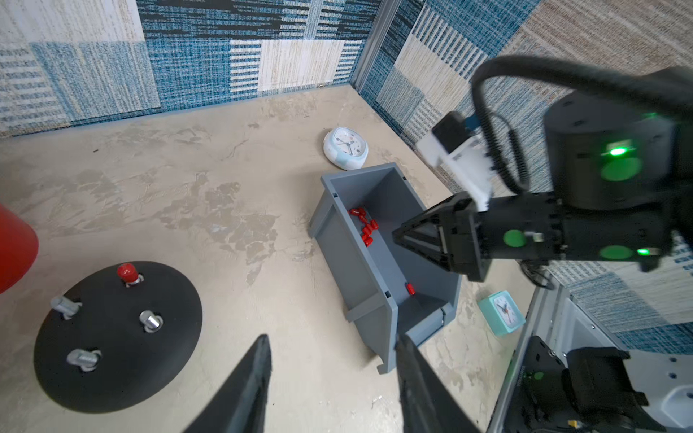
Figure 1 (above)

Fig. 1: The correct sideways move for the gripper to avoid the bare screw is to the right.
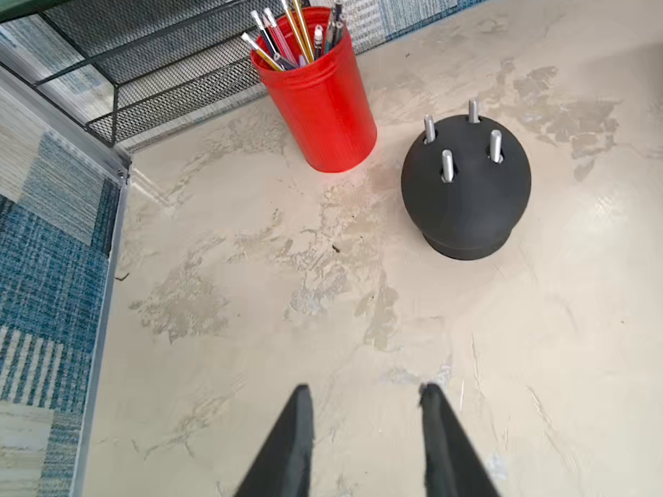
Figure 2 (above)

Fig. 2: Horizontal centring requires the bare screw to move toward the left.
